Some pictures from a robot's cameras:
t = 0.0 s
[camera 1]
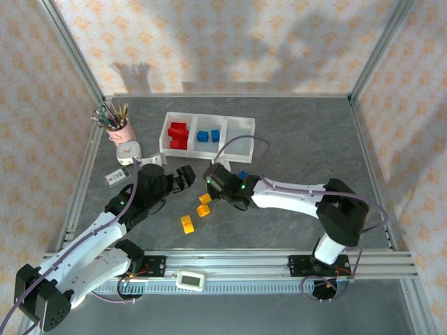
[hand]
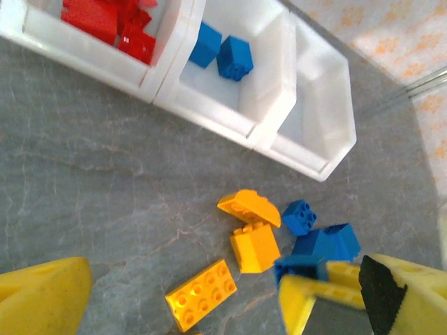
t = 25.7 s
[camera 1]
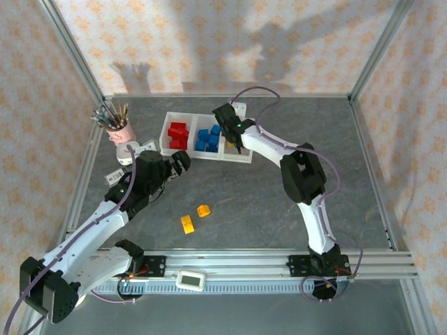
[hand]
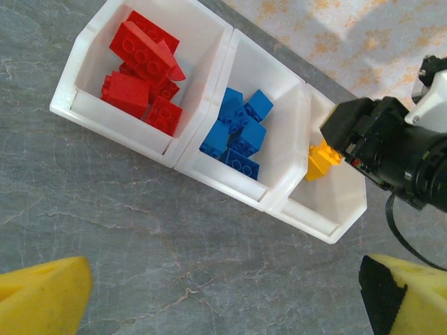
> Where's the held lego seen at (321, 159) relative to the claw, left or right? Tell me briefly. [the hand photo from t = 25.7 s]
Right, no doubt.
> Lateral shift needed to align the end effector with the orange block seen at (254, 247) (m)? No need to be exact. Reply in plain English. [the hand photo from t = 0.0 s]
0.03 meters right to line up with the orange block seen at (254, 247).
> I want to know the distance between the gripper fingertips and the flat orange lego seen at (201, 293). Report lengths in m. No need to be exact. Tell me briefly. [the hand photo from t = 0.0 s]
0.17 meters.
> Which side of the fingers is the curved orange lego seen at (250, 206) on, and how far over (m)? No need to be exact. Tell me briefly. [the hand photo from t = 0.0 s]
Looks like 0.03 meters right.
